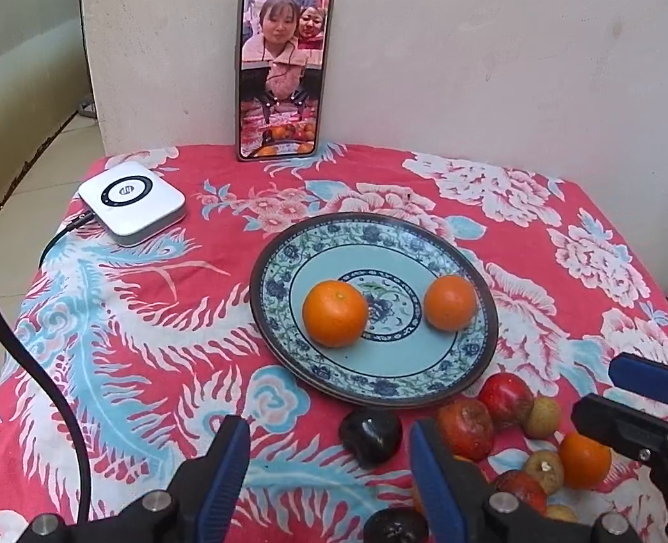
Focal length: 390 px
depth of the surface at 75,489 ... 13.2cm.
the blue patterned plate at pixel 318,247 z distance from camera ... 26.2cm.
the surface at 592,397 z distance from camera ... 12.8cm.
the phone at pixel 284,72 camera distance ... 30.0cm.
foreground pick, the surface at 188,508 vs the surface at 180,224 ... The surface at 188,508.
